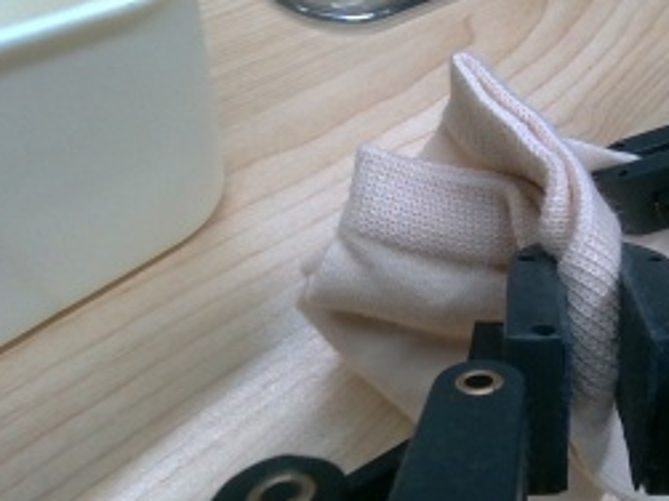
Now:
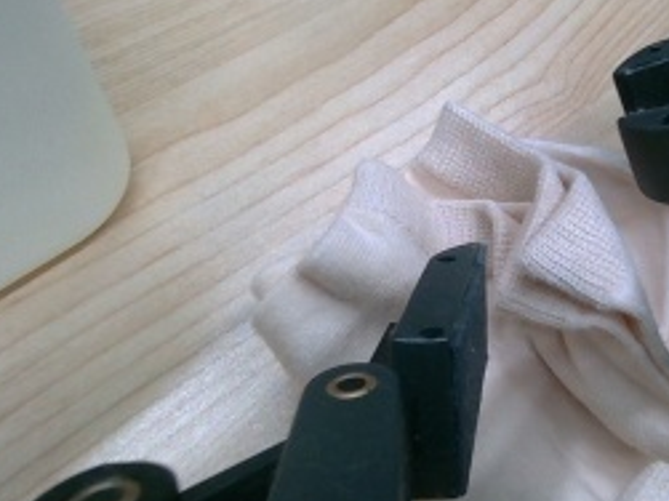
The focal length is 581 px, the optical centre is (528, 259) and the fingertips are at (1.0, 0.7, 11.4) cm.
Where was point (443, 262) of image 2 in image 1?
[525, 262]
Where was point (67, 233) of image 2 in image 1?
[172, 234]
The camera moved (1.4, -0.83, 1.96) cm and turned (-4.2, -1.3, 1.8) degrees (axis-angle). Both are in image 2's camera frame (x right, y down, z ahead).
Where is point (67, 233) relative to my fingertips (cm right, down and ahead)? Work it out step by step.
In image 1: (172, 234)
Lens distortion: small
Corrected for the turn = (172, 234) rotated by (4.2, 1.3, -1.8) degrees = (187, 203)
Shift in x = 187 - 67 = 120 px
Pixels from centre = 187 - 528 = -341 px
Depth = (focal length * move right - pixels from centre * move ahead) / shift = (581 * 1.4 - (-341) * 1.96) / 120 = (813.4 - (-668.36)) / 120 = 1481.76 / 120 = 12.3 cm
Right of the camera = (x - centre x) * depth / focal length = (67 - 528) * 12.3 / 581 = -9.8 cm
Down from the camera = (y - centre y) * depth / focal length = (233 - 259) * 12.3 / 581 = -0.6 cm
Offset = (right, down, depth) - fingertips = (-9.8, -0.6, 12.3) - (1.0, 0.7, 11.4) = (-10.8, -1.3, 0.9) cm
Would closing now pinch that exact spot? no
